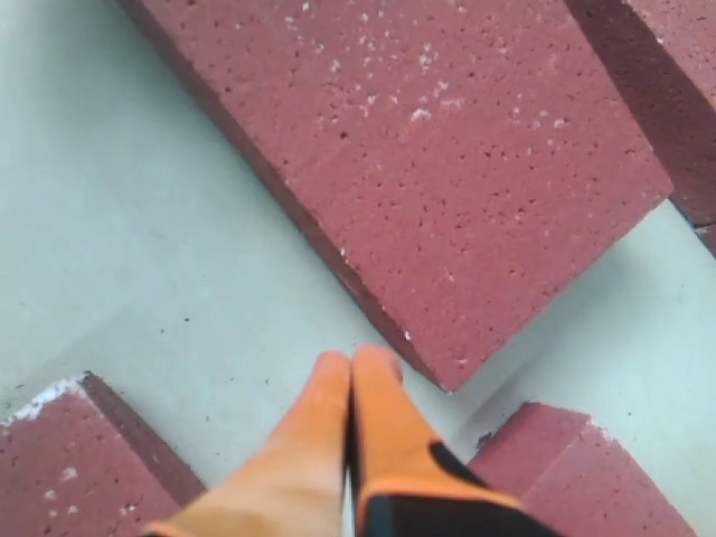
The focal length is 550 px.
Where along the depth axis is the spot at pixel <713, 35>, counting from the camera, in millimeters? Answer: 230mm.
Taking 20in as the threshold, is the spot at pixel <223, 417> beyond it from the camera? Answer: No.
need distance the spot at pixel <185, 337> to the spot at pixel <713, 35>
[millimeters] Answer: 248mm.
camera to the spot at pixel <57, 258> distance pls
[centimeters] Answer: 21.1cm.
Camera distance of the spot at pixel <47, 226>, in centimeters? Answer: 21.3cm.
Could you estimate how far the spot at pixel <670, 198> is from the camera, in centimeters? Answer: 27.0cm.
